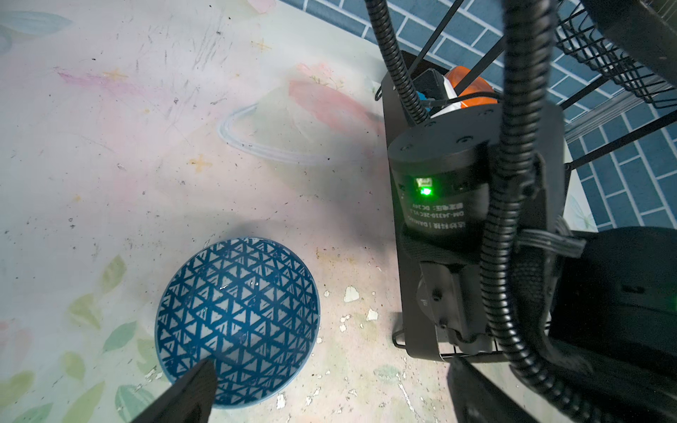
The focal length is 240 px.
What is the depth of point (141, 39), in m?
0.302
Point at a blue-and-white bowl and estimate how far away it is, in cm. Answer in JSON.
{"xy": [238, 314], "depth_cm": 22.3}
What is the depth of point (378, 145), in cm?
38.7
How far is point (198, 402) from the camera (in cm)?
8.0
